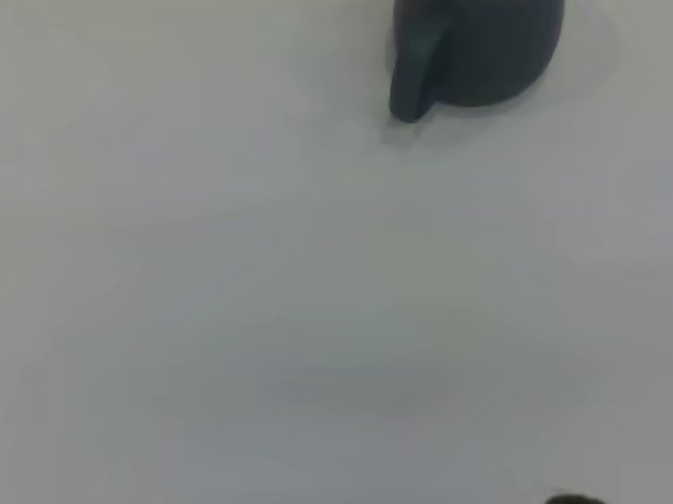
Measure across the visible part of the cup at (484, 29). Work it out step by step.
True size ≈ 8.8 cm
Endpoints: (394, 29), (560, 29)
Size in the image = 560 − 394 = 166 px
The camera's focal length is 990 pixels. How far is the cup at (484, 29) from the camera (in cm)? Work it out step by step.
Depth = focal length × true size ÷ size in the image = 990 × 8.8 ÷ 166 = 52.5 cm
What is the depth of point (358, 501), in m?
0.462
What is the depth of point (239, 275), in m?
0.512
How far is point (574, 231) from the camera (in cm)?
52.3
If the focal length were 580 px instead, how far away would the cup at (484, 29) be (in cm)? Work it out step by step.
Depth = focal length × true size ÷ size in the image = 580 × 8.8 ÷ 166 = 30.7 cm
